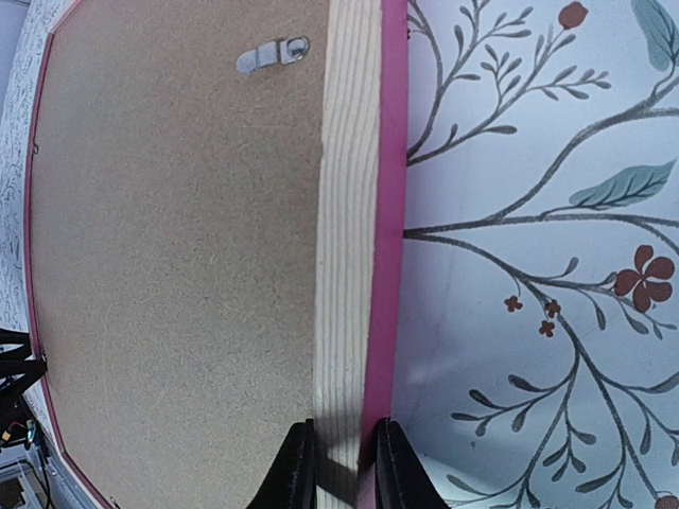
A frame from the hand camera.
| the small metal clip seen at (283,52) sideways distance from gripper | Left: 1.9cm. |
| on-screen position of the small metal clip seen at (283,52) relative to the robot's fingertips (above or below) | Above. |
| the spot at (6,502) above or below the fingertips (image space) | Below. |
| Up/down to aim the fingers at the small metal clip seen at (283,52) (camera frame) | Up. |
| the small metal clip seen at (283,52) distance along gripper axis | 5.5cm. |
